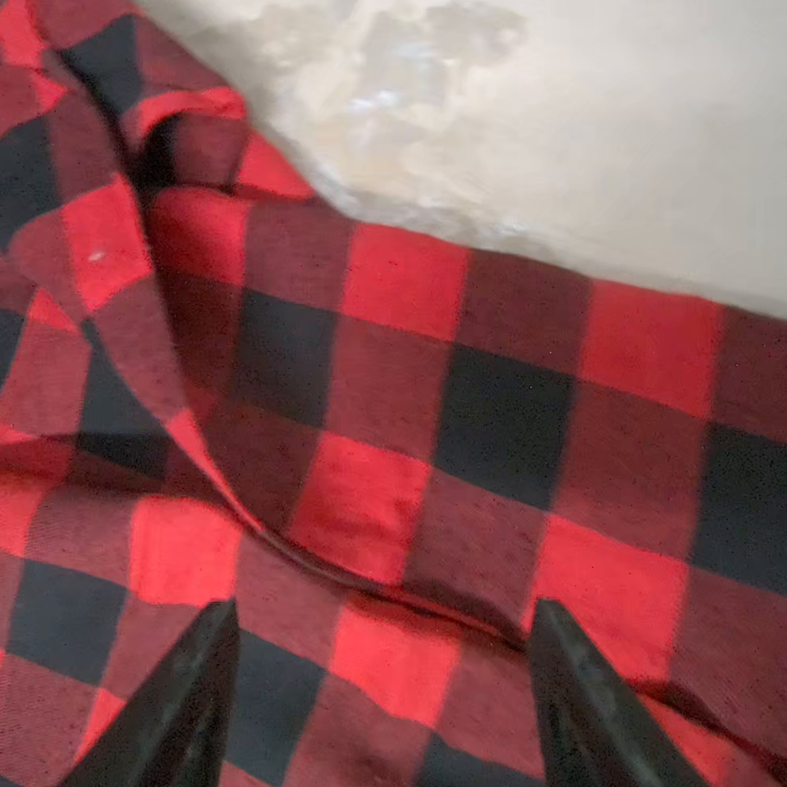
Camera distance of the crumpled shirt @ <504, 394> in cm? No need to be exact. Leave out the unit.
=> 16
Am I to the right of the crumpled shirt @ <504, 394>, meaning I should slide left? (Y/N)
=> N
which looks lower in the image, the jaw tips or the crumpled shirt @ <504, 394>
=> the jaw tips
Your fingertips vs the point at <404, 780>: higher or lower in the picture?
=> higher
